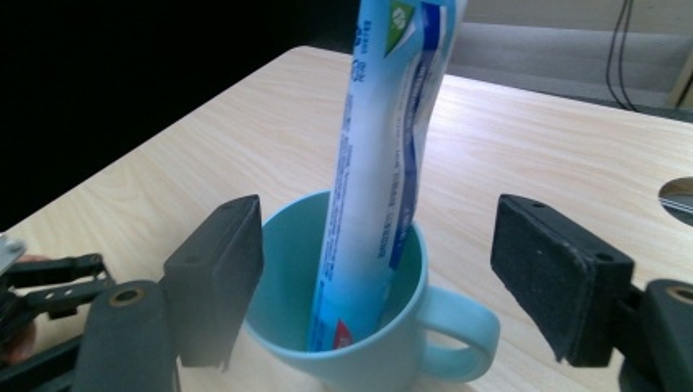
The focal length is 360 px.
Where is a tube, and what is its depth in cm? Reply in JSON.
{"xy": [407, 28], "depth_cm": 11.2}
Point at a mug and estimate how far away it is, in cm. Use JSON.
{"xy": [378, 363], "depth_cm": 14.1}
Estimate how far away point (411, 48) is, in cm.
11.5
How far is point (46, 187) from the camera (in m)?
0.986
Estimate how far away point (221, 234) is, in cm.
7.8
